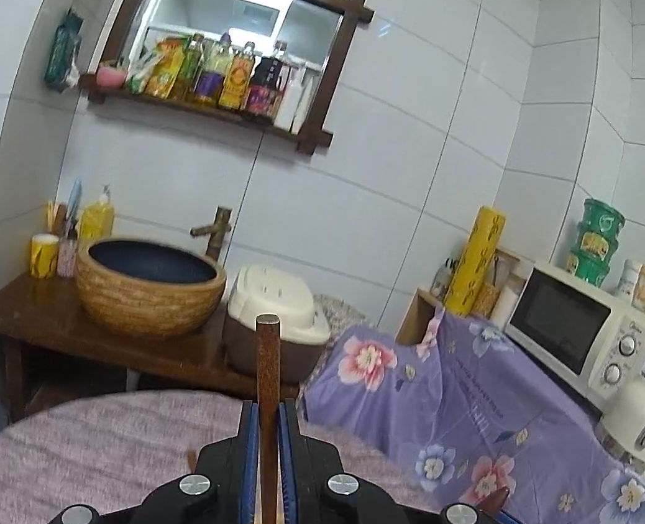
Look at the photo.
Okay, pixel (368, 70) versus pixel (0, 416): which one's closer to the camera? pixel (0, 416)
ok so pixel (71, 163) and pixel (477, 66), which one is further away from the camera in this shot pixel (477, 66)
How far is pixel (0, 416) to pixel (368, 70)? I need it in mm. 1443
Check which of pixel (447, 82) and pixel (125, 135) is farther from the camera. pixel (447, 82)
Is pixel (170, 163) in excess of 2000 millimeters from the lens? No
